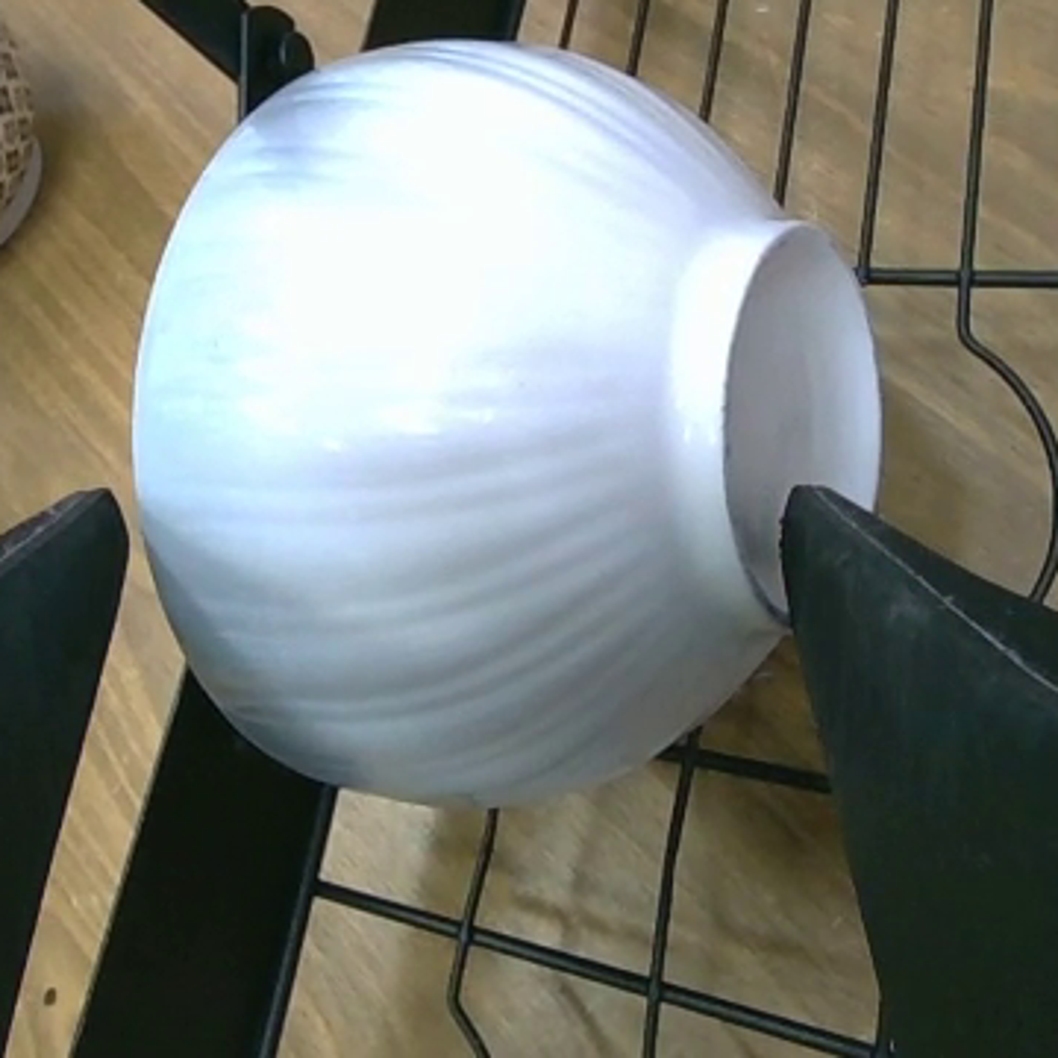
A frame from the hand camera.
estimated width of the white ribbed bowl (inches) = 3.6
